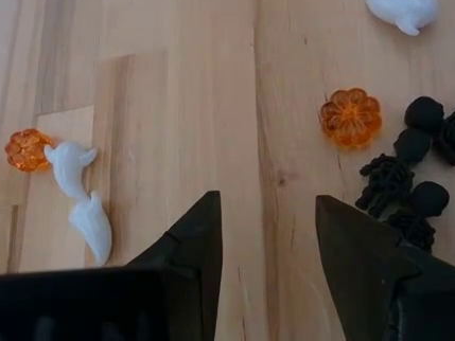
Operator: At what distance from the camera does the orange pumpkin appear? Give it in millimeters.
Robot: 130 mm
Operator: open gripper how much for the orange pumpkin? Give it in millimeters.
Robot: 23 mm
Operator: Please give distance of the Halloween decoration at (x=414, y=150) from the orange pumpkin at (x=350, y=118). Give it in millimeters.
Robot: 25 mm
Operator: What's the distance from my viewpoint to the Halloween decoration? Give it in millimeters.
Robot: 119 mm
